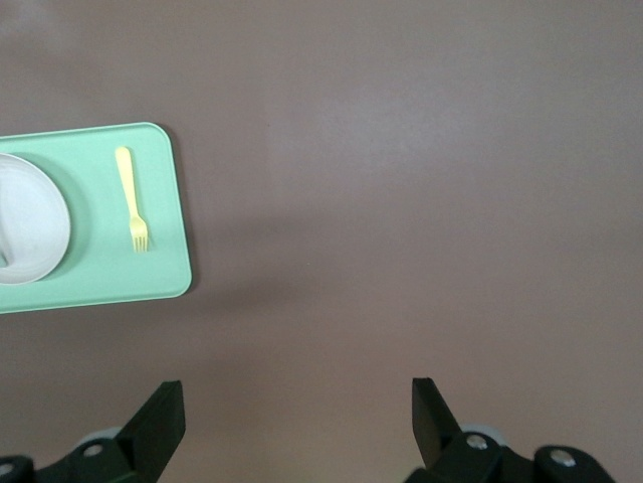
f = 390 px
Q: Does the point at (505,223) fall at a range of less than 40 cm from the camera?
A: no
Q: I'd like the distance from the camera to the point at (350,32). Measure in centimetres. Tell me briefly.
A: The distance from the camera to the point at (350,32) is 54.4 cm.
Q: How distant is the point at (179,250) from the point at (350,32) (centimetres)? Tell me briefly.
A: Measured point to point, the point at (350,32) and the point at (179,250) are 40.6 cm apart.
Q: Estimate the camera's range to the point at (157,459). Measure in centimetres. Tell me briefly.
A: Measured from the camera, the point at (157,459) is 12.5 cm away.
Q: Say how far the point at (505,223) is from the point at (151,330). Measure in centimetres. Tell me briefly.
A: The point at (505,223) and the point at (151,330) are 58.7 cm apart.
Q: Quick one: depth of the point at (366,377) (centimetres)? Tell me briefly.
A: From where the picture was taken, the point at (366,377) is about 64.5 cm away.
